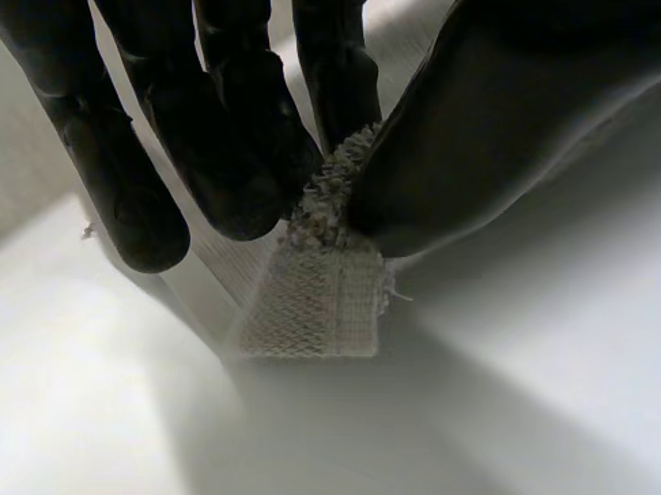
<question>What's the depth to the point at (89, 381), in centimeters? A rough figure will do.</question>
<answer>25 centimeters</answer>
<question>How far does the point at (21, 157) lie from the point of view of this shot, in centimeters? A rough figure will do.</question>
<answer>56 centimeters</answer>
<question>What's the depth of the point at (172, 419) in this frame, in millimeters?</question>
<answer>220 millimeters</answer>
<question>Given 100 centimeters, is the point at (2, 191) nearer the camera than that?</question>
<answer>yes</answer>
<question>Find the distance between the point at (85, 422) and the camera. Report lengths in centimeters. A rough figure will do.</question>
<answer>23 centimeters</answer>
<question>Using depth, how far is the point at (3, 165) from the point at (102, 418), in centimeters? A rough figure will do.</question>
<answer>44 centimeters</answer>
